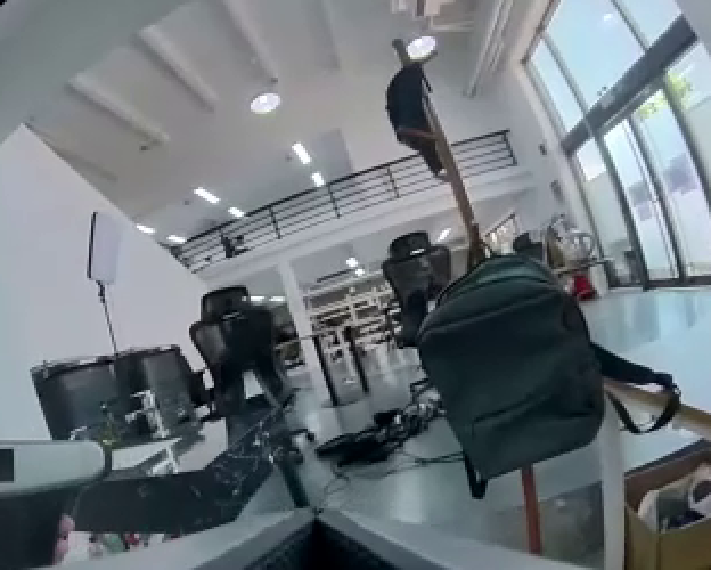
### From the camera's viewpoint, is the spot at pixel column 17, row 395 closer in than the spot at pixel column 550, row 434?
no

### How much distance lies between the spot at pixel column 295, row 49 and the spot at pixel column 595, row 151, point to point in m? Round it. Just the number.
5.0

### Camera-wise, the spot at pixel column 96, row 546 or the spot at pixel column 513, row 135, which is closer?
spot at pixel column 96, row 546

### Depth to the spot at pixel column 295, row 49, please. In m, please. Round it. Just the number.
5.4

